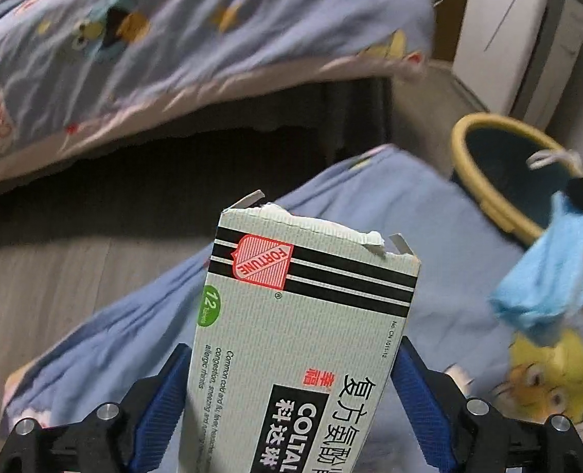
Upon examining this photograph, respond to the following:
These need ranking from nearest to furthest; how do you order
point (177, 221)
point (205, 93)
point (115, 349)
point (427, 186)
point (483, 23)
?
point (115, 349), point (427, 186), point (205, 93), point (177, 221), point (483, 23)

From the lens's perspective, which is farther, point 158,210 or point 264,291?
point 158,210

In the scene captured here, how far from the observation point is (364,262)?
99 mm

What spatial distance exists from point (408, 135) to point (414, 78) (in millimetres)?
495

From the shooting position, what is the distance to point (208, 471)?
0.093m

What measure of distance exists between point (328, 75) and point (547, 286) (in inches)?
13.62

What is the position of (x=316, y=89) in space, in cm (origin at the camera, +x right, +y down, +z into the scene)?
(3.9, -24.0, 47.6)

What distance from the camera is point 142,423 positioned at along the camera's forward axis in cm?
6.4

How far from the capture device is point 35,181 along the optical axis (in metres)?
0.709

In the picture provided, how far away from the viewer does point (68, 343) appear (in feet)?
0.670

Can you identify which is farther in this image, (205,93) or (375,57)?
(205,93)

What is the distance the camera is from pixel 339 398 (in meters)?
0.096

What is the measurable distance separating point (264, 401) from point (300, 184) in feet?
1.946

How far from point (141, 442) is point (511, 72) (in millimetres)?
1087

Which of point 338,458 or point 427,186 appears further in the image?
point 427,186

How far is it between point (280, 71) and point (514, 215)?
324mm

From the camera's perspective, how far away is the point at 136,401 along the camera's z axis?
0.072 m

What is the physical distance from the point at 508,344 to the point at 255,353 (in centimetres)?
23.8

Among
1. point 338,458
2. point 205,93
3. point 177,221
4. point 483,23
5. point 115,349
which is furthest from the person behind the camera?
point 483,23

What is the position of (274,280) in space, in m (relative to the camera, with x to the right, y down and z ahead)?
(-0.005, 0.014, 0.097)

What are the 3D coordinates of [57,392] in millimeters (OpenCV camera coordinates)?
(-188, 119, 178)

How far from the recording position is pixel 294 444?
0.309ft

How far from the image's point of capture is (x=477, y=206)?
30.3cm
